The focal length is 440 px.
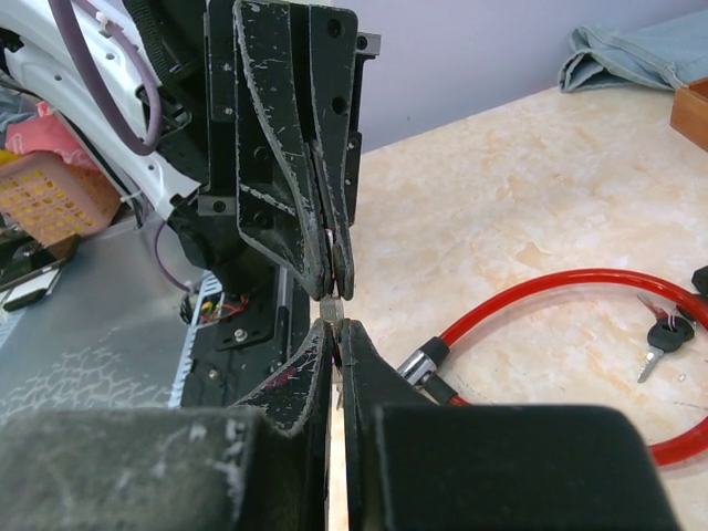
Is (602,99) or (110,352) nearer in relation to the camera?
(110,352)

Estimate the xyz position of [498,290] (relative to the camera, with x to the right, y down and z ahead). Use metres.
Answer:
(0.141, 0.021, 0.421)

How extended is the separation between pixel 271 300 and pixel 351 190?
0.311 m

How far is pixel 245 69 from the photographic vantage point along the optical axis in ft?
0.542

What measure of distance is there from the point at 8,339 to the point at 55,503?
2.624 ft

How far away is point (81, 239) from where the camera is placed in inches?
31.15

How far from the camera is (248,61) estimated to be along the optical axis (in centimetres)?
16.5

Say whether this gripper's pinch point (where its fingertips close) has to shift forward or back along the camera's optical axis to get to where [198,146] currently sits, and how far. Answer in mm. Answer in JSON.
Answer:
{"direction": "forward", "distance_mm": 147}

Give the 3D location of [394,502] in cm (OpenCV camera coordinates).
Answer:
(0.3, 1.7, 3.1)

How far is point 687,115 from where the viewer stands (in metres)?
0.468

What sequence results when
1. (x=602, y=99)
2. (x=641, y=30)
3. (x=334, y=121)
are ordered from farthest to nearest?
(x=641, y=30), (x=602, y=99), (x=334, y=121)

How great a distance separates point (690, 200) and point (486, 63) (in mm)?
396

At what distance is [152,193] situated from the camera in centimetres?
41.6

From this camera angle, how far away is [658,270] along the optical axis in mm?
377

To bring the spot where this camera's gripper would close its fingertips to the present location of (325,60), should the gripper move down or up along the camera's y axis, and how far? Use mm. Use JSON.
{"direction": "up", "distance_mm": 104}

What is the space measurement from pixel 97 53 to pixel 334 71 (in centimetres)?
24.0

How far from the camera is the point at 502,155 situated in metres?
0.574

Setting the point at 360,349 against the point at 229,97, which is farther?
the point at 229,97

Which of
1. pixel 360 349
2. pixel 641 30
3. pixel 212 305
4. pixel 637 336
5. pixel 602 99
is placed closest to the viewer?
pixel 360 349

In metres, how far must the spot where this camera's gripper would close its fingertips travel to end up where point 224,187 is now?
0.105

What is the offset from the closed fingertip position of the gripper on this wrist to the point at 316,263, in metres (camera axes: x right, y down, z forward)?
(-0.009, -0.022, 0.002)

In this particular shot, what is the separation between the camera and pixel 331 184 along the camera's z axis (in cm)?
16.3

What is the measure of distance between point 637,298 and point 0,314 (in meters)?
0.893

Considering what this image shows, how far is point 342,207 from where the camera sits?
16.2 centimetres

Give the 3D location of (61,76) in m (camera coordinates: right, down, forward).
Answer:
(-0.269, -0.177, 0.393)

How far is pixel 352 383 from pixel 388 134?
0.721 meters

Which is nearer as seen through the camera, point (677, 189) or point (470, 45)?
point (677, 189)
